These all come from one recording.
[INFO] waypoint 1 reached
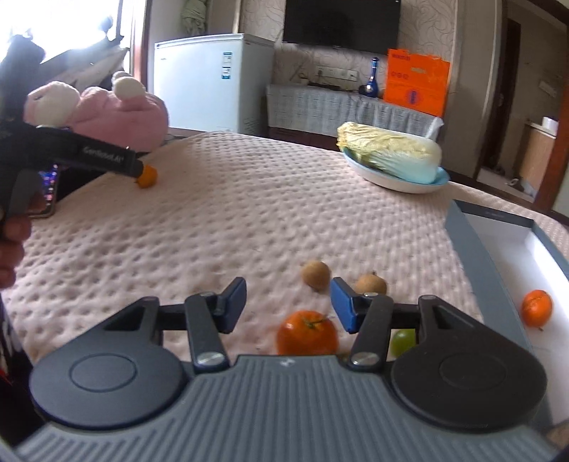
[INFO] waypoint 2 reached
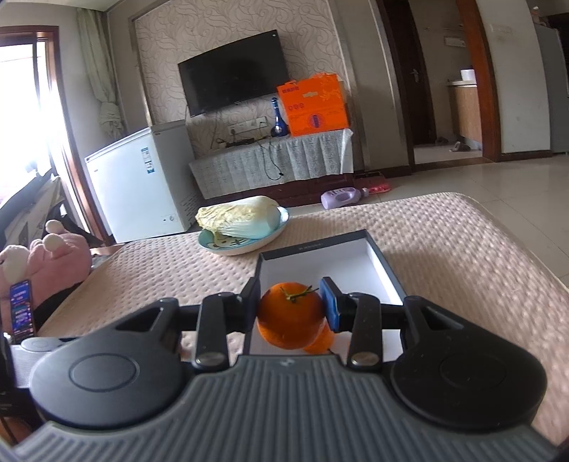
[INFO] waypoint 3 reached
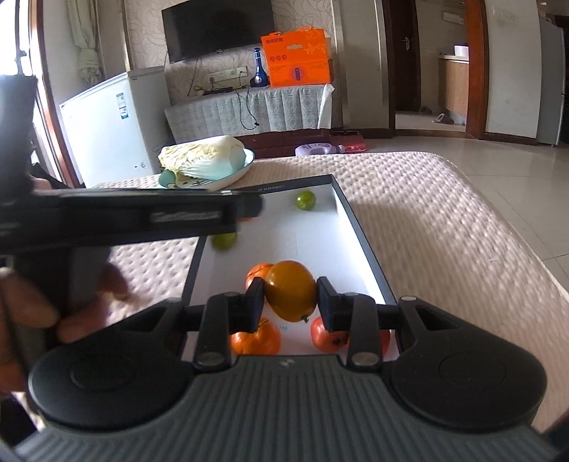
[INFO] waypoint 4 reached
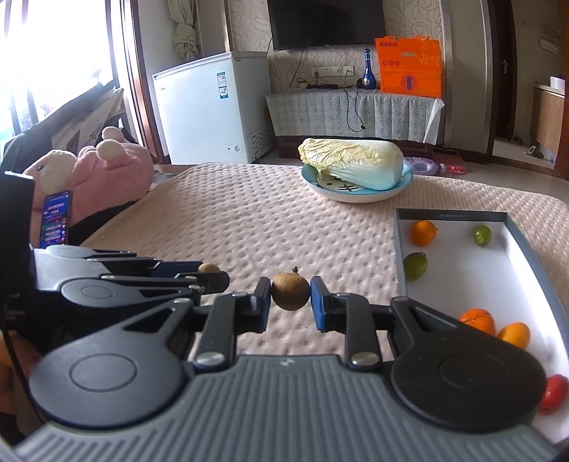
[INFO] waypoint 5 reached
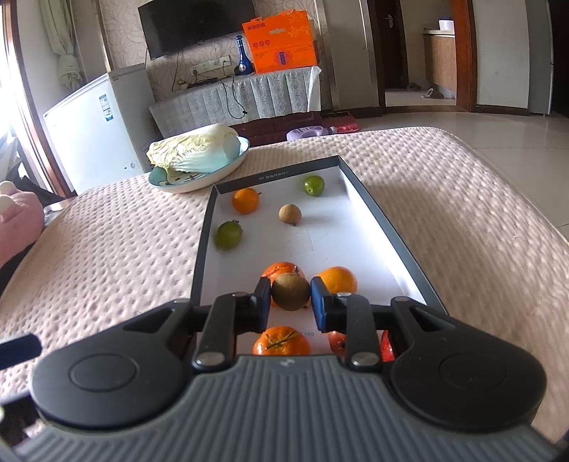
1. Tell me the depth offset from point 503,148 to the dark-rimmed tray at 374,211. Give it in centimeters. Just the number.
-110.8
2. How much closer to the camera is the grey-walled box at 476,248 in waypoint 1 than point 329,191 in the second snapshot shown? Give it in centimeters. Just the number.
155.8
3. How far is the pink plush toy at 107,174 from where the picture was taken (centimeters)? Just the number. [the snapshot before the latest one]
43.7
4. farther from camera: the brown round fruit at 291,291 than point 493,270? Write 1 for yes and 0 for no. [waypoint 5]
0
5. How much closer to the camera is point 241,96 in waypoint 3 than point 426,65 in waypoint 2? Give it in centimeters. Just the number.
96.2
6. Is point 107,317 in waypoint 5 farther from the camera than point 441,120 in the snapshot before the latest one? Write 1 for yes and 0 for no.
0
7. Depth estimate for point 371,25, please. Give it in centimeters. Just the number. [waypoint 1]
151.0
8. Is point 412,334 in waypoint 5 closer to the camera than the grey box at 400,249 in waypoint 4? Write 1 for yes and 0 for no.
1
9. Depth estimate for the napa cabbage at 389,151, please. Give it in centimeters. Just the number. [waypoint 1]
41.1
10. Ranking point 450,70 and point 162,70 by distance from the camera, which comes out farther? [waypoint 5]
point 450,70
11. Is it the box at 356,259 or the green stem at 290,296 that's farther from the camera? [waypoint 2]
box
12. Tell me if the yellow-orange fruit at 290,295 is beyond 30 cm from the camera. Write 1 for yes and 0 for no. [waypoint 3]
0
